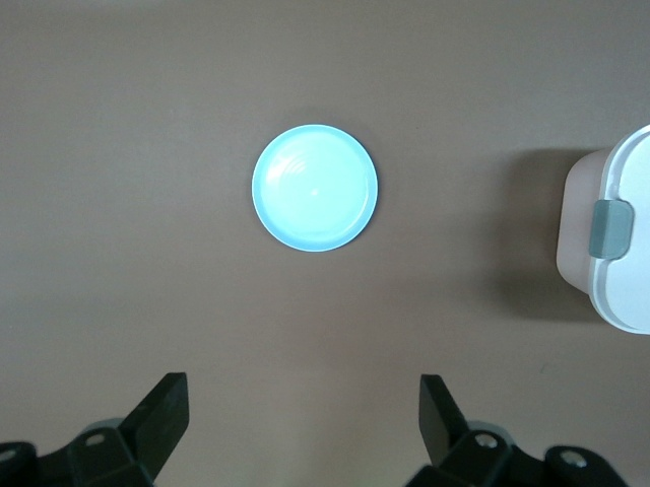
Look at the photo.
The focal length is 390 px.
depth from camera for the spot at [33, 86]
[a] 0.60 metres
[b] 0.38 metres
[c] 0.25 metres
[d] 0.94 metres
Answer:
a
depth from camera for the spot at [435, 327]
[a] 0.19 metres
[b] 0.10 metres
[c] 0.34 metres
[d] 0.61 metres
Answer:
d
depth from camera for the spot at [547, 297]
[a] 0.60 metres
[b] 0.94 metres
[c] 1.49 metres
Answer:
a
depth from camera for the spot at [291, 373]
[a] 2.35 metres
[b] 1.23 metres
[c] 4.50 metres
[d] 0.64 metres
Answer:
d
